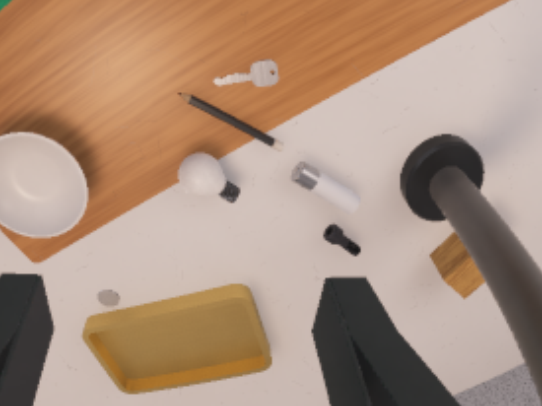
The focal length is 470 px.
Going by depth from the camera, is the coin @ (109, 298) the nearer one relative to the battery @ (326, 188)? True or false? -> False
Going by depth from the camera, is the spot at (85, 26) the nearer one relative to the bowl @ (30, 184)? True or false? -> True
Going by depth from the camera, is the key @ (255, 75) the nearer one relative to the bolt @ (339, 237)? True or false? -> True
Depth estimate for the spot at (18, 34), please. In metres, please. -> 0.337 m
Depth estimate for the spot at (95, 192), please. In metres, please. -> 0.427 m
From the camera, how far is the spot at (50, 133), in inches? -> 15.3 in
